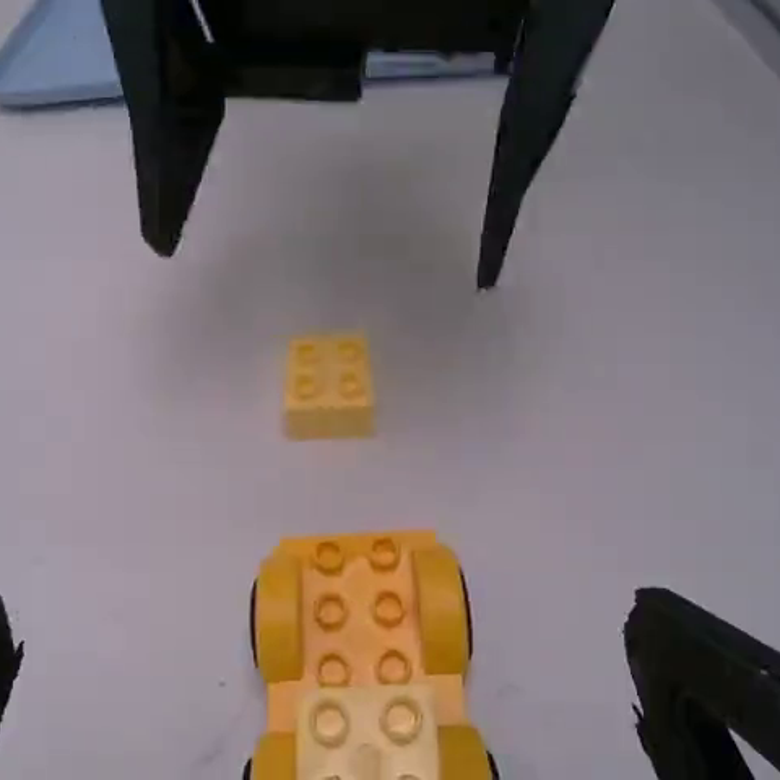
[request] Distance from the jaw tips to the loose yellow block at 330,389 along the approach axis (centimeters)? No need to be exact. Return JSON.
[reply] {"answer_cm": 14}
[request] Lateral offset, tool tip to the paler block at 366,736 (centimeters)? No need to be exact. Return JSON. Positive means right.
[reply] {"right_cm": 1}
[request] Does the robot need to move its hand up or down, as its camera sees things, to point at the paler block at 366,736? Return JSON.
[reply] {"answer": "down"}
